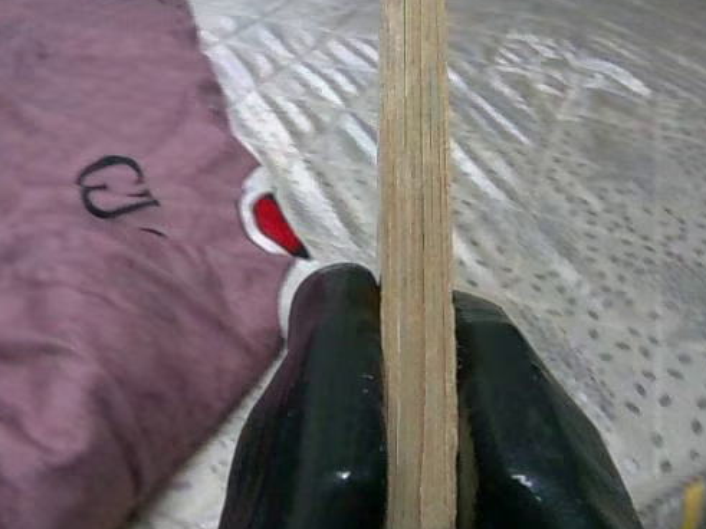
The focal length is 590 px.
Distance (the board at (414,212), point (156,296)): 21.4 cm.
the board at (414,212) distance from lens: 7.8 cm.
3D dist point (460,137) to point (75,368): 40.7 cm.
farther object (point (460,137) | point (680,327)): Point (460,137).
point (156,296) vs point (649,25) farther: Point (649,25).
measured depth of point (75,368): 21.8 cm.
